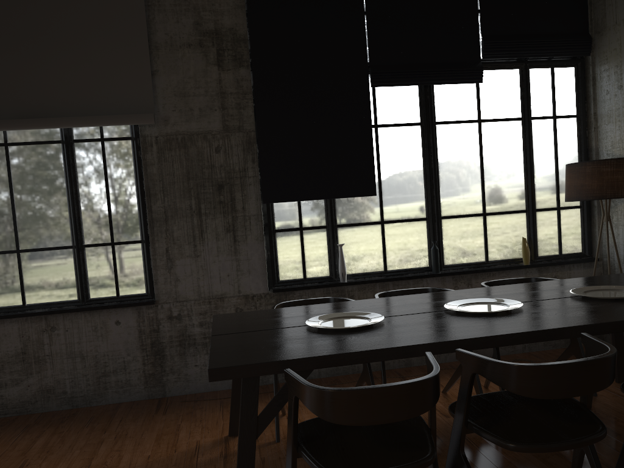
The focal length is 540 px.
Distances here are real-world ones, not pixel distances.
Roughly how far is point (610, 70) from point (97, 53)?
210 inches

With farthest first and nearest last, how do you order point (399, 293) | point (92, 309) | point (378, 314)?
point (92, 309) → point (399, 293) → point (378, 314)

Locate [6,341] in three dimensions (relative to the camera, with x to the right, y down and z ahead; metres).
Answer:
(-2.96, 0.87, 5.22)

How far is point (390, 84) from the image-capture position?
5.70m

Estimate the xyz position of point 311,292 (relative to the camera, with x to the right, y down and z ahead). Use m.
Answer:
(0.00, 0.43, 5.69)

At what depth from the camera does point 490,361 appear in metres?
2.57

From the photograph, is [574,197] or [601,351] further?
[574,197]

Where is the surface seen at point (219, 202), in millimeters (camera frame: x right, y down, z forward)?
(-937, -495, 5481)

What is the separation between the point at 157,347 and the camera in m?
5.46

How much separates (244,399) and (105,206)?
3.29 m

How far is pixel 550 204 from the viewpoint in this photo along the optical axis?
6.19 meters

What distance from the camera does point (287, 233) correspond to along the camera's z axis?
5.71m

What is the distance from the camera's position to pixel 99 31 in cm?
517

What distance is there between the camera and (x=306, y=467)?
12.3ft

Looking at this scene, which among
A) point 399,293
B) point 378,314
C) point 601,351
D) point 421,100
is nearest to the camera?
point 601,351

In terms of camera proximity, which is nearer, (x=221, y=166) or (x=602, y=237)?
(x=221, y=166)

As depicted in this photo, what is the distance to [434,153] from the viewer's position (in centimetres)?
589

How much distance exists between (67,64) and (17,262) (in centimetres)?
197

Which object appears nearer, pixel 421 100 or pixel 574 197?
pixel 574 197

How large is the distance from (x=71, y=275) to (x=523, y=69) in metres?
5.31

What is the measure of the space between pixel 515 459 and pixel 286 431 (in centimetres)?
176

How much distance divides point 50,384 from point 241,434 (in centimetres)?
332

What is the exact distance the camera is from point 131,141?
541 centimetres
